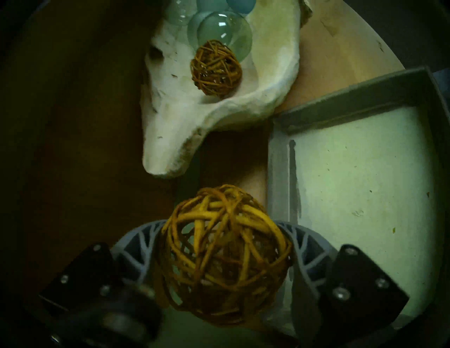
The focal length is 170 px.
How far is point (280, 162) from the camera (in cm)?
24.0
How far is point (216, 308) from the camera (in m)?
0.076
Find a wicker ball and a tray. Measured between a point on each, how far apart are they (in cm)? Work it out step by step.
Wicker ball: at (216, 70), depth ~ 23.2 cm
Tray: at (358, 166), depth ~ 18.7 cm
Difference across the image ~ 22.0 cm
Depth difference = 23.2 - 18.7 = 4.5 cm
Straight-line distance = sqrt(difference across the image**2 + depth difference**2) = sqrt(22.0**2 + 4.5**2) = 22.5 cm
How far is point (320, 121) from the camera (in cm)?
22.9
